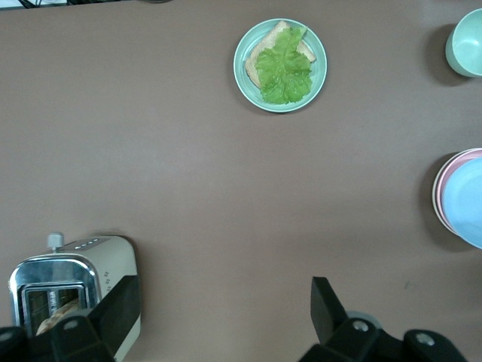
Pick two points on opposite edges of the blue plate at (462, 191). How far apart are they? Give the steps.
Physical size ≈ 15.4 cm
Edges: (462, 164), (462, 237)
Size in pixels = 237 − 164 = 73 px
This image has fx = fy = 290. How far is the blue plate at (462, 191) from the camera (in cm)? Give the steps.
Distance = focal length × physical size ÷ size in pixels = 290 × 15.4 ÷ 73 = 61.2 cm
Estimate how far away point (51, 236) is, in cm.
53.0
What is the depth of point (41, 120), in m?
0.653
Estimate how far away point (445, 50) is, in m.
0.641
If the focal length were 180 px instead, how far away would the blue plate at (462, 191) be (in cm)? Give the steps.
Distance = focal length × physical size ÷ size in pixels = 180 × 15.4 ÷ 73 = 38.0 cm
